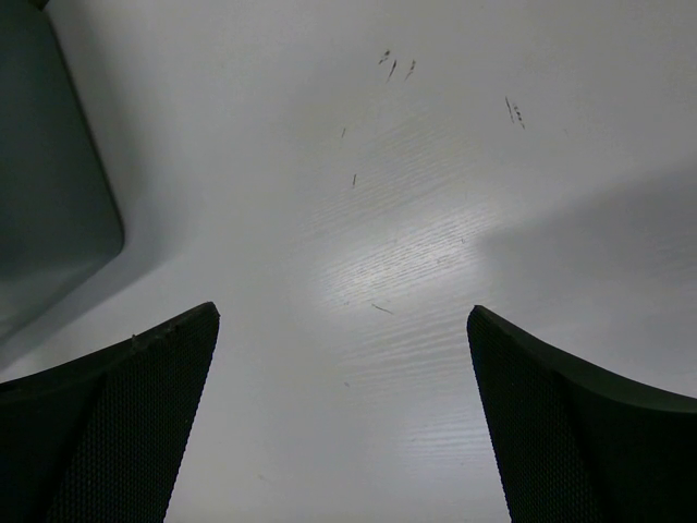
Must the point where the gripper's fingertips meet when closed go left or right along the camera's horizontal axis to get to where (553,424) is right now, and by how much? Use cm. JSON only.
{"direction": "right", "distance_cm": 4.5}

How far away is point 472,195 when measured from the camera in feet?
0.899

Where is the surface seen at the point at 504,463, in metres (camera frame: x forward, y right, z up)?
(0.112, 0.039, -0.054)

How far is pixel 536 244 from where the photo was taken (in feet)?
0.847

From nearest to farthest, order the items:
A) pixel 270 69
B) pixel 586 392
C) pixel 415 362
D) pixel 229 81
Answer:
pixel 586 392 < pixel 415 362 < pixel 270 69 < pixel 229 81

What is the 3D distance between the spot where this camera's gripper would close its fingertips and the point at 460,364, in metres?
0.170

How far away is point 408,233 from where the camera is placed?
0.299m

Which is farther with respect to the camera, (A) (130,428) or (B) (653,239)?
(B) (653,239)

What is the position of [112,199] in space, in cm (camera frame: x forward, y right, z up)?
(46.3, -26.8, 6.4)

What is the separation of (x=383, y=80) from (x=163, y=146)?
0.240 metres

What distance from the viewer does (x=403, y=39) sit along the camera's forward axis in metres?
0.284

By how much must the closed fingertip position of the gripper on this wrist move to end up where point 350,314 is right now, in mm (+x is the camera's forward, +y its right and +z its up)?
(182, 0, -24)

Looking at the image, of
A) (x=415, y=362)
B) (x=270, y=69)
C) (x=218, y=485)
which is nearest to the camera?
(x=415, y=362)

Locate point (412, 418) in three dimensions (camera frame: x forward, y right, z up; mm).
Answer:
(315, 40, -118)

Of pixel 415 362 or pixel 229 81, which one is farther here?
pixel 229 81

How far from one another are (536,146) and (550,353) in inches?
7.32

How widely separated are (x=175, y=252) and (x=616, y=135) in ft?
1.249

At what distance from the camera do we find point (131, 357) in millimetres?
95

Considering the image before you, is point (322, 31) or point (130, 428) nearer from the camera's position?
point (130, 428)

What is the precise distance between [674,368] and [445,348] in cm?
12.9

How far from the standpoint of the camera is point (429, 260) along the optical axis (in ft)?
0.962

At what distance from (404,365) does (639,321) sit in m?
0.151

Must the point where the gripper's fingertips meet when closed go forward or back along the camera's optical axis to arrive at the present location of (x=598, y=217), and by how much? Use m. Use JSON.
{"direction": "forward", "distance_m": 0.091}

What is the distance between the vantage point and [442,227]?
0.939 feet

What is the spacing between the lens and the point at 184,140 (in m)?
0.399

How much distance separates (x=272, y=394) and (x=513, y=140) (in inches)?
11.26

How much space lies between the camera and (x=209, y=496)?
444 mm
